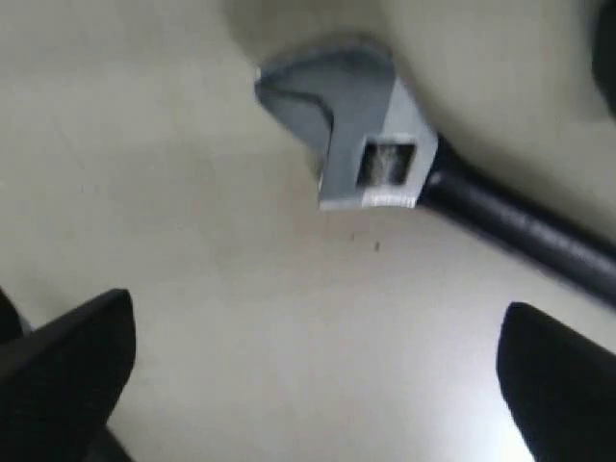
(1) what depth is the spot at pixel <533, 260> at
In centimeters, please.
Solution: 17.4 centimetres
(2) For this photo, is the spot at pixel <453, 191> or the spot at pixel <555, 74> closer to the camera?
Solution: the spot at pixel <555, 74>
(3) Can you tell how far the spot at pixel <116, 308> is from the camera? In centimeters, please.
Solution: 9.9 centimetres
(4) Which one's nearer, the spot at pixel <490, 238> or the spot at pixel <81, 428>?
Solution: the spot at pixel <81, 428>
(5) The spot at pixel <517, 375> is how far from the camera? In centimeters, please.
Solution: 9.5 centimetres
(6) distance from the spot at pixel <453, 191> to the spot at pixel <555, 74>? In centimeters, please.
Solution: 4.4 centimetres
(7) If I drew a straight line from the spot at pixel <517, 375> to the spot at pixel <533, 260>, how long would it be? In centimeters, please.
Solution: 9.1 centimetres
